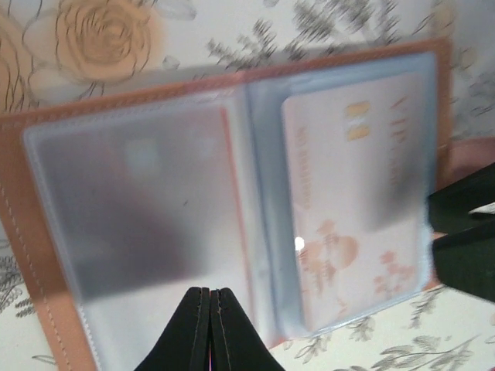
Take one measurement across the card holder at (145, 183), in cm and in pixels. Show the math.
Physical size ≈ 15.5 cm
Edges: (14, 252), (447, 174)
Apparent size = sqrt((447 - 14)^2 + (252 - 174)^2) = 440 px
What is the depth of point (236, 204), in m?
0.108
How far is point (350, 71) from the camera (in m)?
0.109
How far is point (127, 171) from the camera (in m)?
0.096
